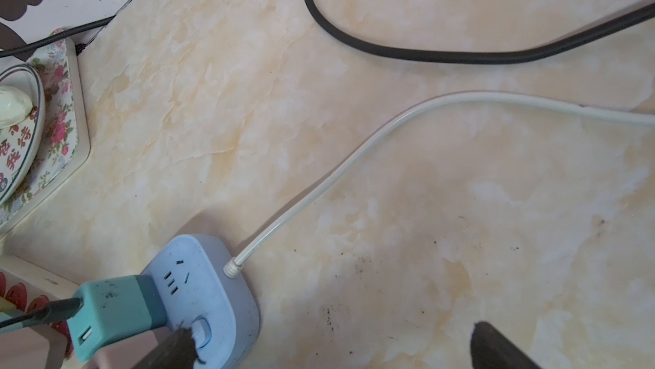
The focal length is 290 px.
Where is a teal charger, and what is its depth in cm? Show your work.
Pixel: (115, 315)
Endpoints: (98, 281), (124, 339)
Apparent span = sqrt((124 - 98)^2 + (339 - 281)^2) = 64 px
Actual span ≈ 4.0 cm
Depth = focal length * actual span / apparent span = 290 * 4.0 / 64 = 18.1 cm
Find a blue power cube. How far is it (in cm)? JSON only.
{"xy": [208, 309], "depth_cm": 20.1}
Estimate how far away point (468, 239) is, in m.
0.177
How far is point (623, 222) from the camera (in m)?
0.151
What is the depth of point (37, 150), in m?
0.380
